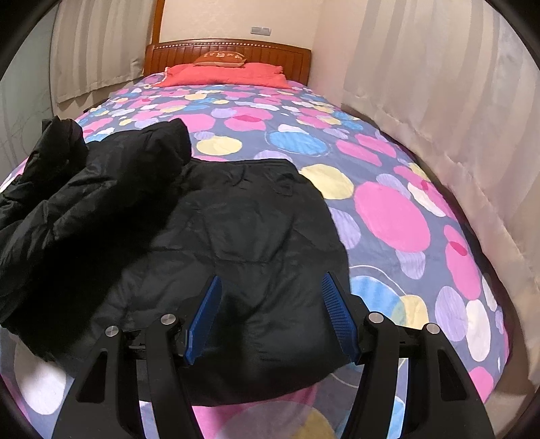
The depth at the point at [360, 244] is 0.258 meters.
Looking at the point at [244, 64] and the point at [374, 324], the camera sits closer to the point at [374, 324].
The camera sees the point at [271, 136] at a depth of 0.466 meters.
The z-distance from the camera to the point at [344, 117] is 0.766 meters.
The actual distance between the point at [260, 264] and the point at [344, 117] is close to 0.846 meters.
Along the camera's viewing axis, the point at [260, 264] is 0.157 meters out.
